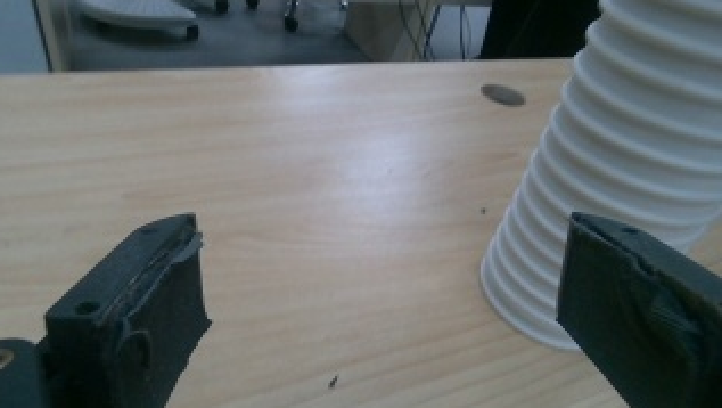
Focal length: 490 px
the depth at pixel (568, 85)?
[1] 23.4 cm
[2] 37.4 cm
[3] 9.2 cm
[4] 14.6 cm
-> 1
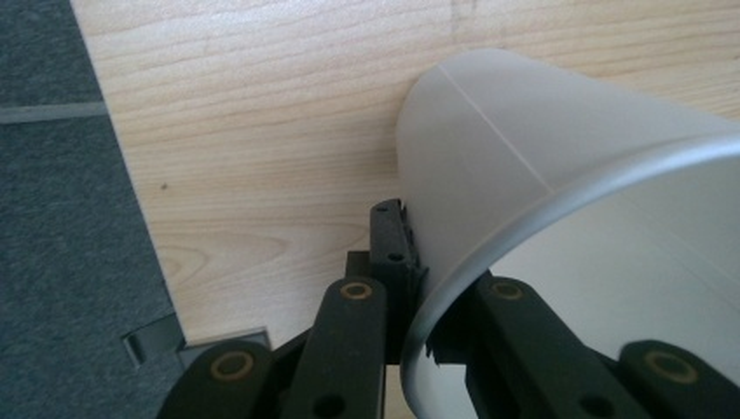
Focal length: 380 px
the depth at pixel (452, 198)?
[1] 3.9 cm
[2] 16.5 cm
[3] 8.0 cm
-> 3
